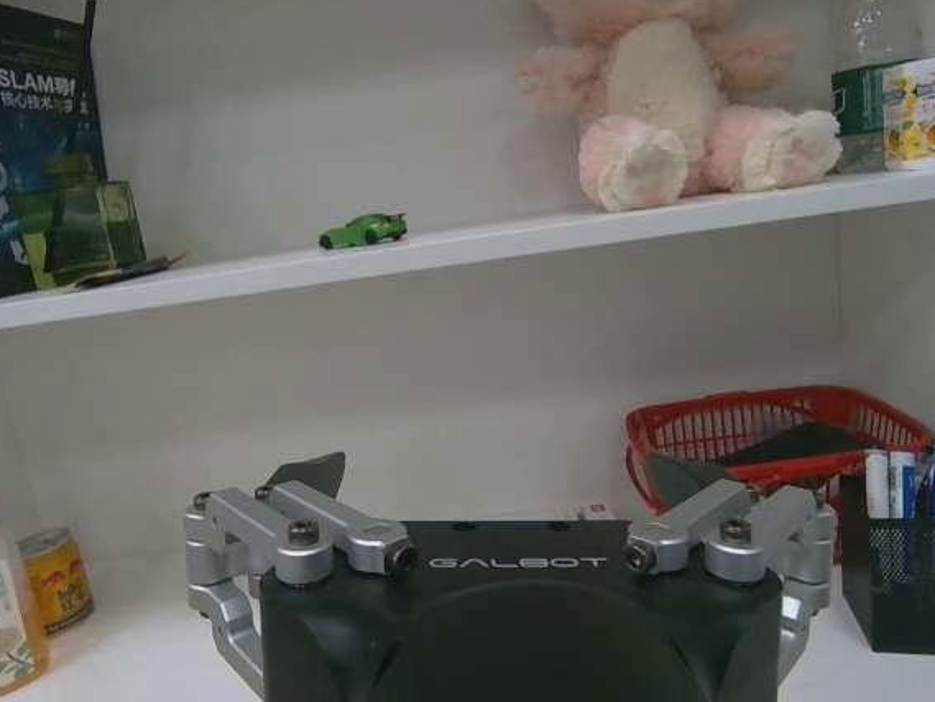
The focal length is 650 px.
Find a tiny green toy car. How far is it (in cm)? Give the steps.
Location: (365, 232)
Opposite edges: (320, 237), (406, 224)
Apparent span = sqrt((406 - 320)^2 + (237 - 224)^2) = 87 px
Actual span ≈ 7.8 cm
Distance from the camera = focal length * actual span / apparent span = 650 * 7.8 / 87 = 58.3 cm
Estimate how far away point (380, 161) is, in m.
0.69
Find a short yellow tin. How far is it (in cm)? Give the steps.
Location: (55, 574)
Opposite edges: (44, 532), (72, 623)
Apparent span = sqrt((72 - 44)^2 + (623 - 532)^2) = 95 px
Actual span ≈ 9.8 cm
Distance from the camera = focal length * actual span / apparent span = 650 * 9.8 / 95 = 67.1 cm
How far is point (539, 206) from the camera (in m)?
0.69
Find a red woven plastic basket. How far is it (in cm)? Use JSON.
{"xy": [764, 426], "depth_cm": 71.9}
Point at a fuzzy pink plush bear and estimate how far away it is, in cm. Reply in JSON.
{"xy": [658, 69], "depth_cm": 54.8}
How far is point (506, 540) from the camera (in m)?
0.15
